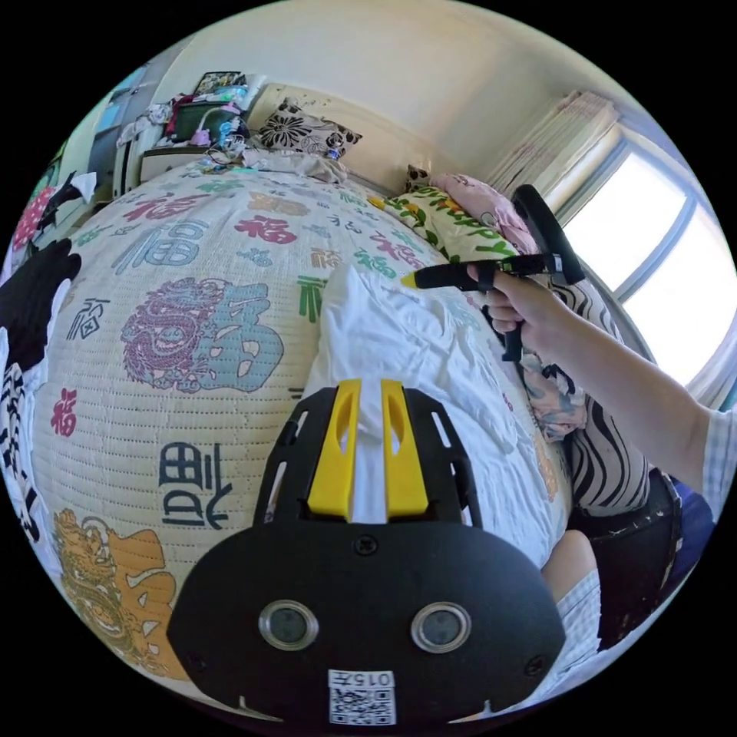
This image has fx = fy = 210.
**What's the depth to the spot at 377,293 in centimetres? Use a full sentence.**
From the viewpoint of this photo, the spot at 377,293 is 36.1 centimetres away.

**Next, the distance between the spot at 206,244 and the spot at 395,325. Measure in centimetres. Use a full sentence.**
The real-world distance between the spot at 206,244 and the spot at 395,325 is approximately 35.0 centimetres.

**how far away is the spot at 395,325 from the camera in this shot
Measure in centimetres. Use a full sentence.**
Looking through the camera, the spot at 395,325 is about 34.4 centimetres away.

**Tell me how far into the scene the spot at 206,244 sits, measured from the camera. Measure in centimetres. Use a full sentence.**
The camera depth at the spot at 206,244 is 24.7 centimetres.

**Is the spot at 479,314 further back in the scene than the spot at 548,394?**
Yes

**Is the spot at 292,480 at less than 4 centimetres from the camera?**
No

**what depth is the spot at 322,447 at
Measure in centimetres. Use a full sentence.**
In camera coordinates, the spot at 322,447 has a depth of 7.9 centimetres.

